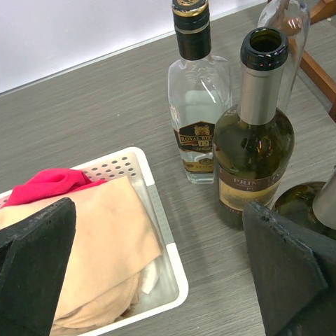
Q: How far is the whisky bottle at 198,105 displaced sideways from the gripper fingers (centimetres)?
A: About 3.7 cm right.
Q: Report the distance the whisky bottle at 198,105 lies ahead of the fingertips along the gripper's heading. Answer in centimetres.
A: 15.8 cm forward.
